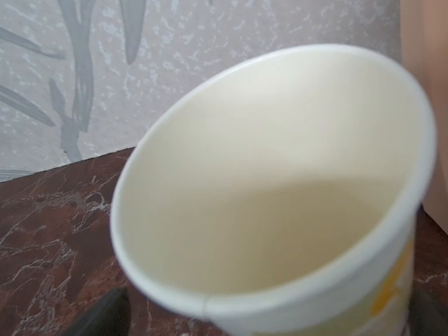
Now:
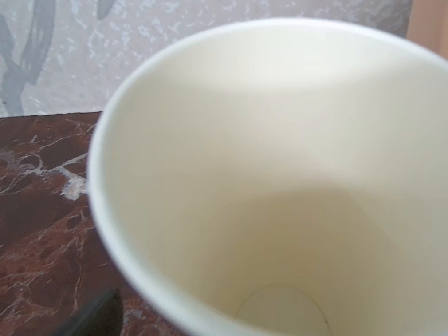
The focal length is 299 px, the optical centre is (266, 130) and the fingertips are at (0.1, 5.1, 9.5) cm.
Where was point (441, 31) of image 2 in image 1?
[422, 22]
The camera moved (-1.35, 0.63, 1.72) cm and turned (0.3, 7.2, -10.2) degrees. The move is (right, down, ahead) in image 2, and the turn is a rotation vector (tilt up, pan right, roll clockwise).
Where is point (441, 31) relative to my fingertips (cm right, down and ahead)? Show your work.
In image 1: (422, 22)
Lens distortion: small
Without the rotation = (422, 22) rotated by (-0.3, -7.2, 10.2) degrees = (392, 54)
Parallax in x = 392 - 441 = -49 px
Pixels from centre = 392 - 266 = 126 px
Depth = (focal length × move right - pixels from centre × move ahead) / parallax = (299 × (-1.35) - 126 × 1.72) / (-49) = (-403.65 - 216.72) / (-49) = -620.37 / (-49) = 12.7 cm
Right of the camera ≈ 7.4 cm
Down from the camera ≈ -3.9 cm
From the fingertips = (right, down, depth) - fingertips = (7.4, -3.9, 12.7) - (0.1, 5.1, 9.5) = (7.3, -9.0, 3.2) cm
Between the fingers? no
